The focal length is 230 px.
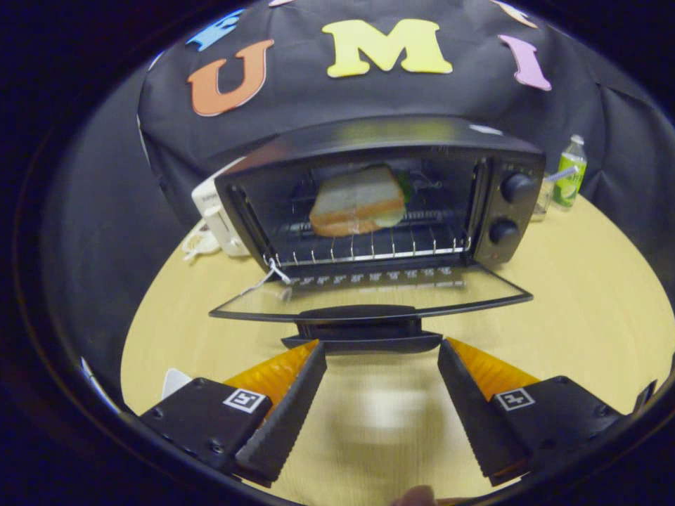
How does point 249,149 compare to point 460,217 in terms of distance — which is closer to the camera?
point 460,217

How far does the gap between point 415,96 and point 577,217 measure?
21.02 inches

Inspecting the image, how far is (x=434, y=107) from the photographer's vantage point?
1.506 feet

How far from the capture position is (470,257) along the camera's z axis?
0.24 meters

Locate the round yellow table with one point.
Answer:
[581,316]

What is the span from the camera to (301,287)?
310 millimetres

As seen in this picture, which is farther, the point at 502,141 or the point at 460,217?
the point at 460,217

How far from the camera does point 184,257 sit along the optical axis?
43.3 centimetres

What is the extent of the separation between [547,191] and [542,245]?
0.383 ft

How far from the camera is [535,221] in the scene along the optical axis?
12.24 inches

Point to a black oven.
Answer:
(383, 190)

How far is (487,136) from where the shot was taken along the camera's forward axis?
0.543ft

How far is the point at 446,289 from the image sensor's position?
256 millimetres

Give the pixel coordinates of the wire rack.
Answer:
[369, 246]

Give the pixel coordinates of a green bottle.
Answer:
[569, 176]

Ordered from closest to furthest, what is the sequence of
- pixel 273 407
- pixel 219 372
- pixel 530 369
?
pixel 273 407 → pixel 530 369 → pixel 219 372

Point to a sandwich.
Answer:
(356,202)

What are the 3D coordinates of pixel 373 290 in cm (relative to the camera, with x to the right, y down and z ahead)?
(4.5, 5.5, 28.8)

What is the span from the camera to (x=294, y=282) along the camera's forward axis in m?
0.30

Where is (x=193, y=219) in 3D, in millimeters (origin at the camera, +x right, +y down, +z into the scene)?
(-532, -140, 708)

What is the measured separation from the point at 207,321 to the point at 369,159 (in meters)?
0.33

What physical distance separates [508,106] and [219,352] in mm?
941
